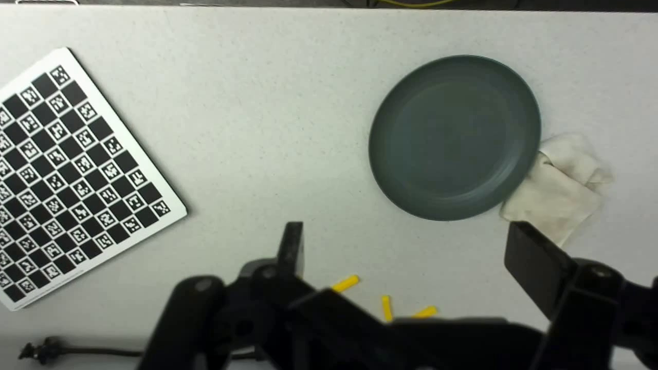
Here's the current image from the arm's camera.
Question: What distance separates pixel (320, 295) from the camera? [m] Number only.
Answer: 0.097

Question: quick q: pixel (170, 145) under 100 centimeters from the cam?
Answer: yes

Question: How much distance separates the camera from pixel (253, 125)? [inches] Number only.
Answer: 23.3

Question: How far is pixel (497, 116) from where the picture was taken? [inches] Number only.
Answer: 22.7

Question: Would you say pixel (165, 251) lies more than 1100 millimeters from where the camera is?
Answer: no

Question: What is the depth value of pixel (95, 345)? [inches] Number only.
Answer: 29.2

